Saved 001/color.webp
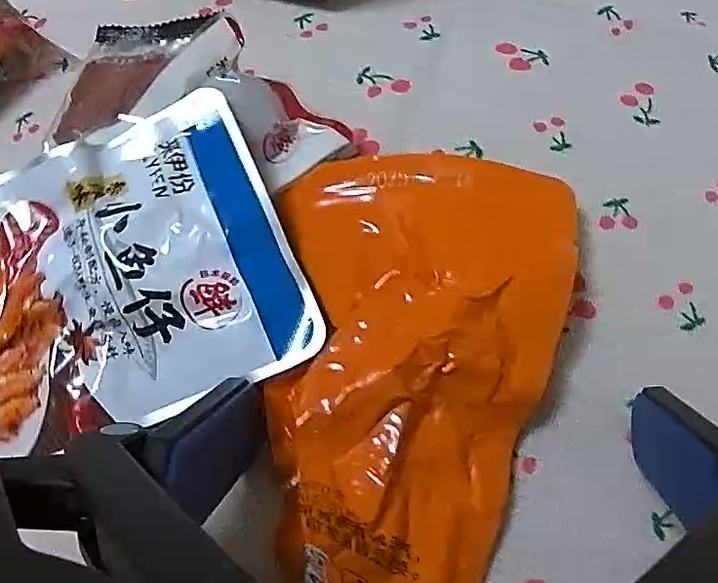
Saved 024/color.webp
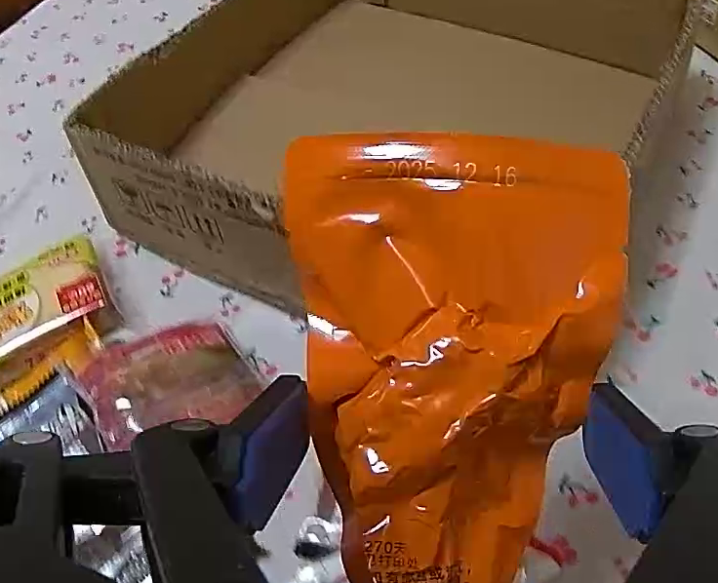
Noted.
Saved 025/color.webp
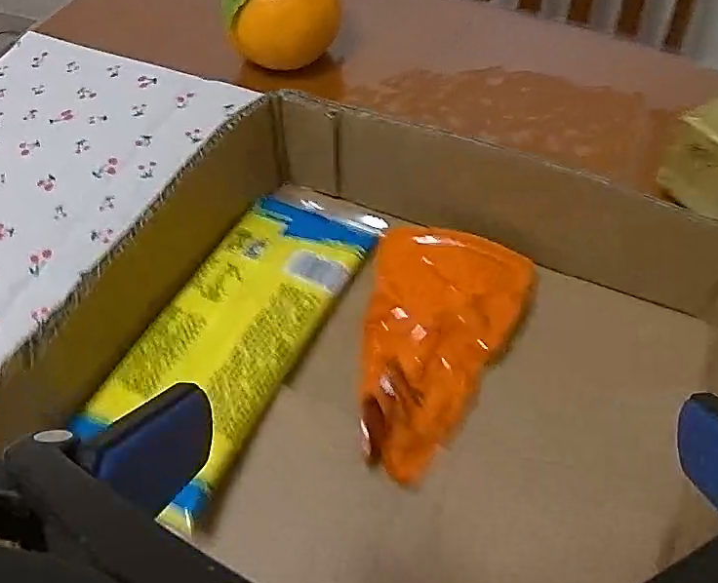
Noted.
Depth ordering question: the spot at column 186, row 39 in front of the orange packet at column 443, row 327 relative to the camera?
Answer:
no
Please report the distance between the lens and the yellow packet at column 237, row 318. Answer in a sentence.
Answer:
Measured from the camera, the yellow packet at column 237, row 318 is 31.7 cm away.
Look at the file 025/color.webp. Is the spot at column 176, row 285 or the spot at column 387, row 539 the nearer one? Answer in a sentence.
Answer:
Between the spot at column 176, row 285 and the spot at column 387, row 539, the one closer to the camera is the spot at column 387, row 539.
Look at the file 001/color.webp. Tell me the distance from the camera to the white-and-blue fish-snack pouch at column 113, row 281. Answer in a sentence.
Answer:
From the lens, the white-and-blue fish-snack pouch at column 113, row 281 is about 16.5 cm away.
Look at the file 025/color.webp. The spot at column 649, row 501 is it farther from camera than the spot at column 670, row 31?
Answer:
no
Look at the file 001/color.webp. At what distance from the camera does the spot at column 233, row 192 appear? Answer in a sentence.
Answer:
Relative to the camera, the spot at column 233, row 192 sits at a depth of 17.2 cm.
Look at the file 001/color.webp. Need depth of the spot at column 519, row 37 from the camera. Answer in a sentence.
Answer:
The distance between the camera and the spot at column 519, row 37 comes out to 22.3 cm.
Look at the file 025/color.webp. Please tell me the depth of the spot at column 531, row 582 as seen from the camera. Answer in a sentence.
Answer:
The distance between the camera and the spot at column 531, row 582 comes out to 25.8 cm.
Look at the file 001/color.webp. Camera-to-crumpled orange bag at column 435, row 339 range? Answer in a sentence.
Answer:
The camera is separated from the crumpled orange bag at column 435, row 339 by 14.3 cm.
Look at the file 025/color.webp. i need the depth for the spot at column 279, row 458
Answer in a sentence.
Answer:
By my estimate, the spot at column 279, row 458 is 29.4 cm from the camera.
